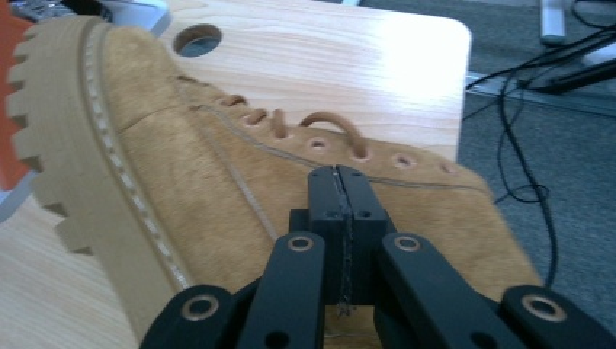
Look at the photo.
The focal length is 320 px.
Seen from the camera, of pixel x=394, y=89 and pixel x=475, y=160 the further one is pixel x=475, y=160.
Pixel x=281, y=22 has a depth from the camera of 31.1 centimeters.
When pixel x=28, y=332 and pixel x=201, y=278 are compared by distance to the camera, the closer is pixel x=201, y=278.
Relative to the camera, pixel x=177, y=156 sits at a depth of 12.0 centimeters.
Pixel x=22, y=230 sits 22.0 centimeters from the camera.
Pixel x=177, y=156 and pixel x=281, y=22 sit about 24.1 centimeters from each other.
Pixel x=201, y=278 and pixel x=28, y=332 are 17.4 centimeters apart.
